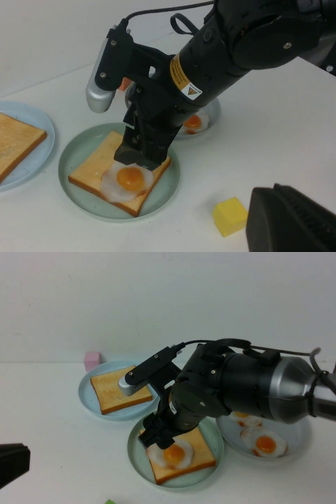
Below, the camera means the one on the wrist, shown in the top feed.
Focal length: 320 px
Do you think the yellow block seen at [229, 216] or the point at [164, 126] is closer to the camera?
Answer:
the point at [164, 126]
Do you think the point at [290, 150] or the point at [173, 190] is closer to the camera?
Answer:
the point at [173, 190]
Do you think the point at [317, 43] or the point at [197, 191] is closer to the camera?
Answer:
the point at [317, 43]
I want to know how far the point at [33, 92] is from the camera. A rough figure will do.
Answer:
60 cm
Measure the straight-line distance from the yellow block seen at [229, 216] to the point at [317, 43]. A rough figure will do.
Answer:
27 cm
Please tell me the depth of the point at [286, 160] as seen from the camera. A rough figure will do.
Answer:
57 cm
